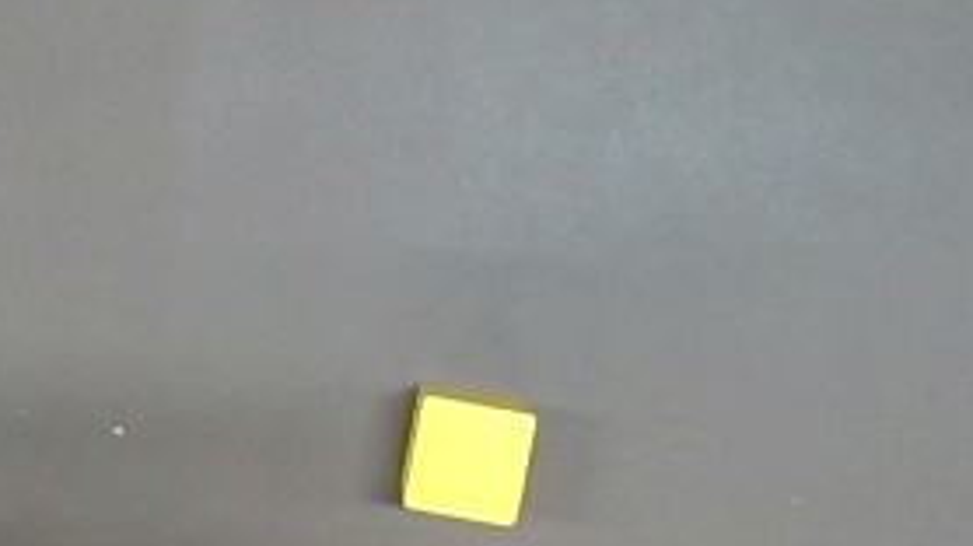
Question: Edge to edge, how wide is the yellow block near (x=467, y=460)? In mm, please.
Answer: 50mm

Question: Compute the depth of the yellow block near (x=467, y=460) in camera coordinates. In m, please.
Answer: 0.575m

